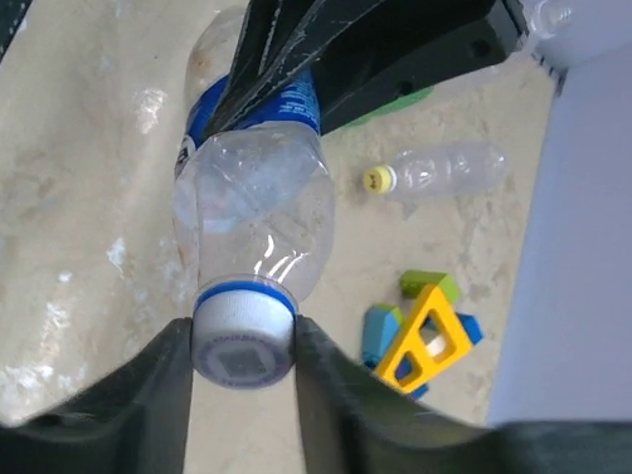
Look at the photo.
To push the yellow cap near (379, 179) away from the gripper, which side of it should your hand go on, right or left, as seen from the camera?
left
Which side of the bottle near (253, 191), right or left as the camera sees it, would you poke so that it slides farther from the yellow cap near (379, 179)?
right
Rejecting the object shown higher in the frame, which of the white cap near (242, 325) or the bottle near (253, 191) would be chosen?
the white cap
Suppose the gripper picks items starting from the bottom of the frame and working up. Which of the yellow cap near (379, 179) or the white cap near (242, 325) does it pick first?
the white cap
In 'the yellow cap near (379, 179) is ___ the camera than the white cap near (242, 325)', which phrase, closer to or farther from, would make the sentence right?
farther from
